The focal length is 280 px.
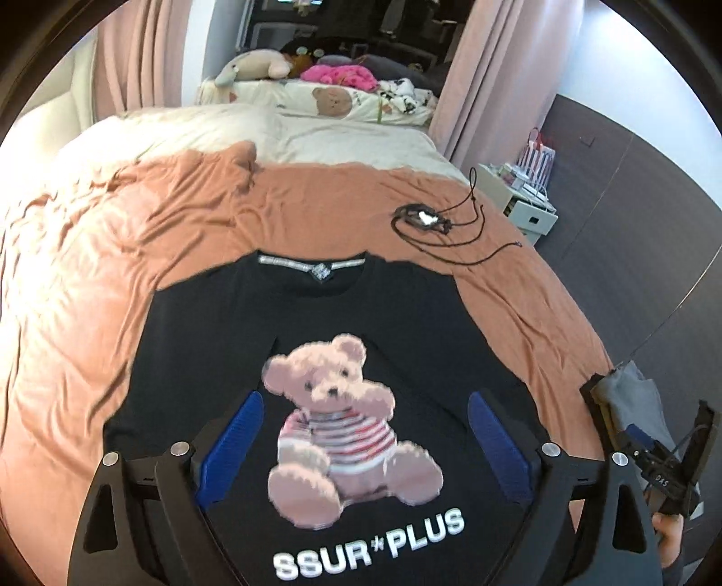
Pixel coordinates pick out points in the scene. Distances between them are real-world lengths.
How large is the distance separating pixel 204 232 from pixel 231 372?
269mm

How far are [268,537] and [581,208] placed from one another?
71.35 inches

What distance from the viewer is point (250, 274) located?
0.382 metres

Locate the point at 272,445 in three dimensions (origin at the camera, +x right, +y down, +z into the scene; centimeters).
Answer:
(-9.4, 13.7, 25.4)

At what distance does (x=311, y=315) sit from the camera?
0.380 meters

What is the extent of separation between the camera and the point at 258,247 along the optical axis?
418 mm

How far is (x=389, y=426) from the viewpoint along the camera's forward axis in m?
0.298

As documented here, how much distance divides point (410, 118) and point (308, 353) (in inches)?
55.87

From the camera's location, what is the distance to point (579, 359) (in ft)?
1.471

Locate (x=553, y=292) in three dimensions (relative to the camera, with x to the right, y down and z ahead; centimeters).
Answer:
(45.0, -4.9, 54.5)

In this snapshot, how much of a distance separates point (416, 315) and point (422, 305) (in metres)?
0.025

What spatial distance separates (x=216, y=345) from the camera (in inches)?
12.09

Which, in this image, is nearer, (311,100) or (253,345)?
(253,345)

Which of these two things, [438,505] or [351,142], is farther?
[351,142]

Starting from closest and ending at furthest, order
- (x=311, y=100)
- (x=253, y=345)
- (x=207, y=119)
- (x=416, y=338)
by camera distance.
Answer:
1. (x=253, y=345)
2. (x=416, y=338)
3. (x=207, y=119)
4. (x=311, y=100)

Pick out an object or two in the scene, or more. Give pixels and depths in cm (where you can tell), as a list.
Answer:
- tangled black cable [432,225]
- rust-orange blanket [135,252]: 35.2 cm
- fuzzy pink teddy bear [342,428]: 28.5 cm
- black T-shirt [315,325]: 37.2 cm

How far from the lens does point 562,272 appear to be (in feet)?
4.322

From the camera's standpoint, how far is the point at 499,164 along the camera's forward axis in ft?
4.390
